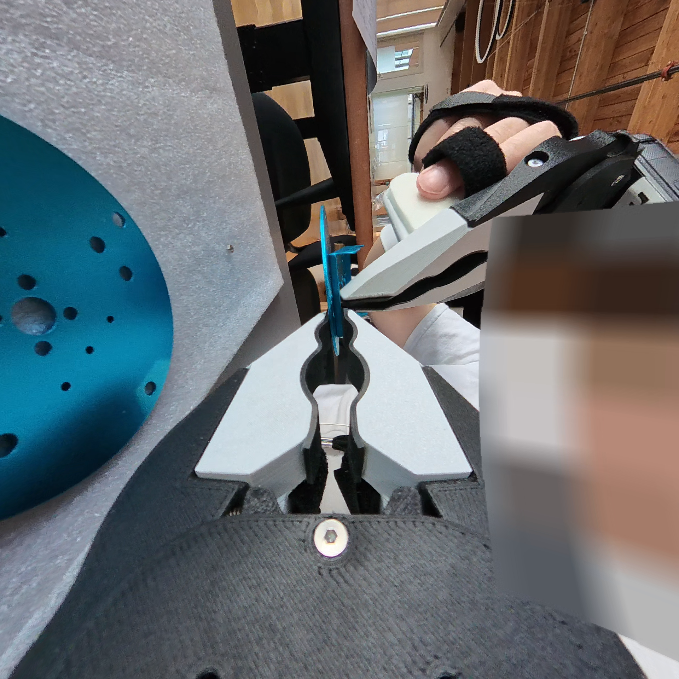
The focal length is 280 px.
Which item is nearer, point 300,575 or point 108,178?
point 300,575

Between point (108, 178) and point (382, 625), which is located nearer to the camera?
point (382, 625)

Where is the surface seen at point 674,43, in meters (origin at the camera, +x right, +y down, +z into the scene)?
(2.762, -2.444, 2.351)

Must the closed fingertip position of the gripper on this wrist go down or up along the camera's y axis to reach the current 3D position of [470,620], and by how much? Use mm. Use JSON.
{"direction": "down", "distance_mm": 55}

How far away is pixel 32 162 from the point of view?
62 mm

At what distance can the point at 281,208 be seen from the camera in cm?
90.9

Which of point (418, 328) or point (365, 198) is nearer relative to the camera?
point (418, 328)

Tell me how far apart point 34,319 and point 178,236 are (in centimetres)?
5.9

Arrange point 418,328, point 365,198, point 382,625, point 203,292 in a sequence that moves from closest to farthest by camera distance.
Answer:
point 382,625 < point 203,292 < point 418,328 < point 365,198

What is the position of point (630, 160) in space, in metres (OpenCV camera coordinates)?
(0.135, -0.083, 0.132)

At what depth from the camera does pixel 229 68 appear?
0.525ft

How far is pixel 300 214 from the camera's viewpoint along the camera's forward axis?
1.16m

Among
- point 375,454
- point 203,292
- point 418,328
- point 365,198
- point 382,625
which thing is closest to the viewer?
point 382,625

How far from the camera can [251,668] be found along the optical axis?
3.8 centimetres

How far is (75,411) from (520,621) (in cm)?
9.6

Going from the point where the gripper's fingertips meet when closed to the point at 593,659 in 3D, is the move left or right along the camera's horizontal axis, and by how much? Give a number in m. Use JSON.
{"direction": "right", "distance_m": 0.035}

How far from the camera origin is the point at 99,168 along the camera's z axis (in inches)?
3.11

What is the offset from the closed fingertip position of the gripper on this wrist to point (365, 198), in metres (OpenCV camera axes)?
(0.046, -0.227, 0.334)

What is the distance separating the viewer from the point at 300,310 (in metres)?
1.08

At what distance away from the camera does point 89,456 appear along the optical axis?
0.07 m

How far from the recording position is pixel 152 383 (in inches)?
3.65

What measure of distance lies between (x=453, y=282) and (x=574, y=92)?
5.32 meters

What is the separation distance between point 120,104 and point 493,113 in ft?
0.57

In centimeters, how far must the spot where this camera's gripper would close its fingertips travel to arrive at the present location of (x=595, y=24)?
541.7

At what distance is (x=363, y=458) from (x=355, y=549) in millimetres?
23

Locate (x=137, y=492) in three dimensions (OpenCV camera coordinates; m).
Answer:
(-0.044, 0.033, 0.061)

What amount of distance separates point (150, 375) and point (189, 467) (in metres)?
0.04
